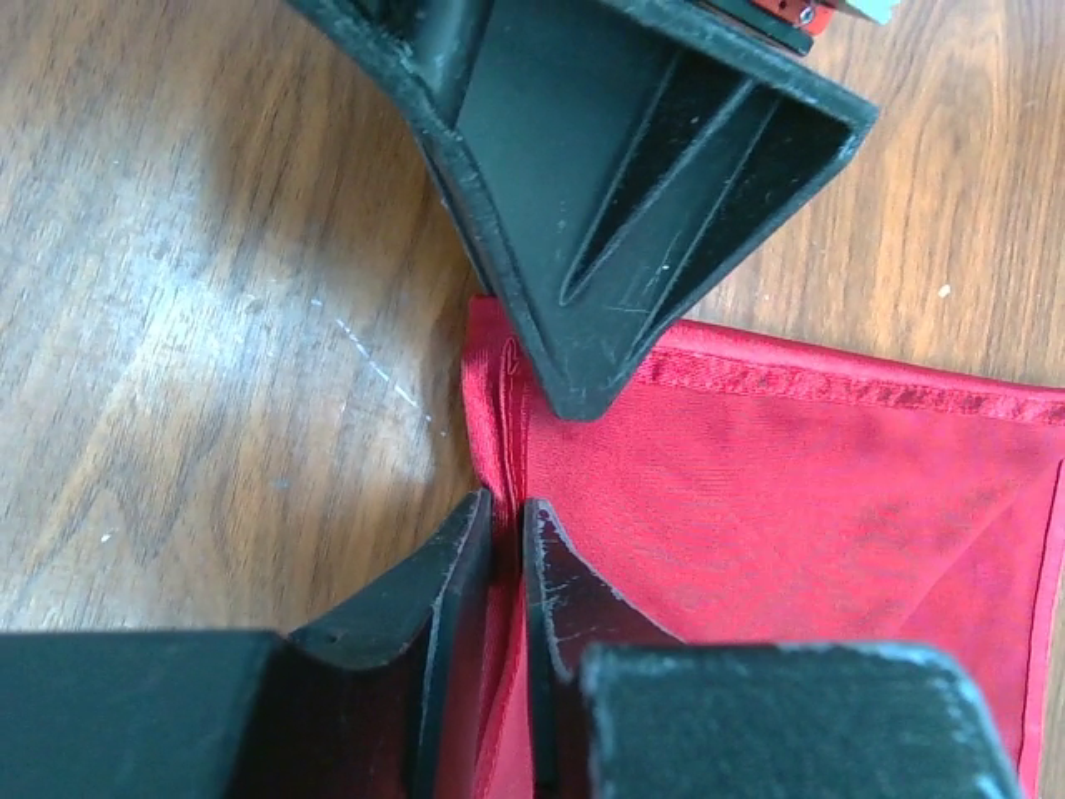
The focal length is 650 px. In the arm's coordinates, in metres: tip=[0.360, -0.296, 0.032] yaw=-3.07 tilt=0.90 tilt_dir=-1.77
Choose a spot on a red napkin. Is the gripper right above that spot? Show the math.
Red napkin: pixel (771, 490)
Where the gripper would land: (490, 503)
Offset right in the image ≈ 0.085 m
Offset up in the image ≈ 0.000 m
Image right, in the arm's axes = (cos(yaw), sin(yaw)) = (cos(-3.07), sin(-3.07)) = (-0.997, -0.072)
Image up, in the arm's axes = (-sin(yaw), cos(yaw)) = (0.072, -0.997)
Move = offset right × image right + offset up × image up = 0.085 × (-0.997, -0.072) + 0.000 × (0.072, -0.997) = (-0.085, -0.006) m
Target = tip + move = (0.360, -0.296) + (-0.085, -0.006) = (0.275, -0.302) m
Length of the move = √((-0.085)² + (-0.006)²) = 0.085 m
Lined up (within 0.02 m)? 0.085 ≥ 0.02, so no
